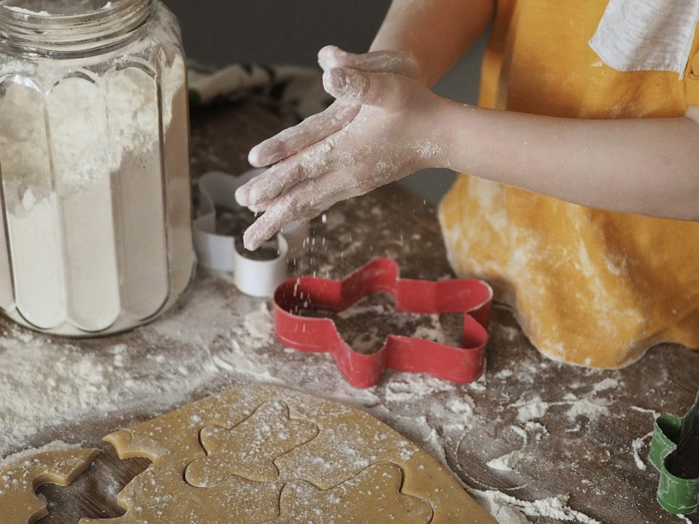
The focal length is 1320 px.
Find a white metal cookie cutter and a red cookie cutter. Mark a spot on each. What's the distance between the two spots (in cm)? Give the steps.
White metal cookie cutter: pixel (226, 244), depth ≈ 80.3 cm
Red cookie cutter: pixel (394, 344), depth ≈ 72.6 cm
Difference across the image ≈ 11.4 cm
Depth difference = 80.3 − 72.6 = 7.7 cm
Straight-line distance = √(difference across the image² + depth difference²) = √(11.4² + 7.7²) = 13.8 cm
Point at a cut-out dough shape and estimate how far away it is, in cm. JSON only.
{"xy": [249, 446], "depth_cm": 67.2}
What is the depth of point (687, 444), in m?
0.677
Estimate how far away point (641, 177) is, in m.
0.659
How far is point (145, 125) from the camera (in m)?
0.703
